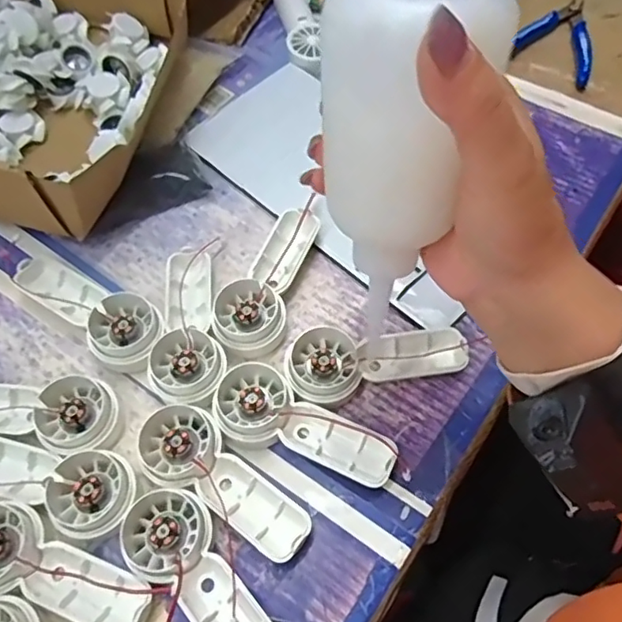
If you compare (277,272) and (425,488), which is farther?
(277,272)

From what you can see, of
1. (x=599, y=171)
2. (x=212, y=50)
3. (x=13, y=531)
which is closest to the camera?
(x=13, y=531)

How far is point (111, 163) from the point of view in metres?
0.370

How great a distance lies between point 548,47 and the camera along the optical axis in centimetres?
51.5

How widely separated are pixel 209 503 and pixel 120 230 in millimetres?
216

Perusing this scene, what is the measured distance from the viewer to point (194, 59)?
0.482m

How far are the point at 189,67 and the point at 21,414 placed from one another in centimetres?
30.6

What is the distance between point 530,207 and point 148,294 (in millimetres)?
272

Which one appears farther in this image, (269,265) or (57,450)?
(269,265)

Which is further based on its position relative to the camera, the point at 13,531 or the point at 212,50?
the point at 212,50

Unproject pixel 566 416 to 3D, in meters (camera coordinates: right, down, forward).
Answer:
(0.099, 0.041, 0.219)

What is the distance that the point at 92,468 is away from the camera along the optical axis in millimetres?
327

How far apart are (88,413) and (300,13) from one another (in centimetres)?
40.3

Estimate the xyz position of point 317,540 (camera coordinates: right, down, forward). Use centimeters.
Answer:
(0.4, 12.8, 31.2)

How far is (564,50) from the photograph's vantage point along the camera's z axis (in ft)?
1.657

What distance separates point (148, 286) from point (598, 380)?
0.288 meters

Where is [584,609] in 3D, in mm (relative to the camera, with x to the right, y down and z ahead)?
(145, 158, 295)

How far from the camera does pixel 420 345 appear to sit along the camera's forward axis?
14.19 inches

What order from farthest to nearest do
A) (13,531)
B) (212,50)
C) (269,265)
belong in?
(212,50), (269,265), (13,531)

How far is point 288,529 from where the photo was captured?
310 mm

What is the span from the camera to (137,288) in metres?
0.398

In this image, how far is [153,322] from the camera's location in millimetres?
365

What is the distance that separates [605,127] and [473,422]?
11.06 inches
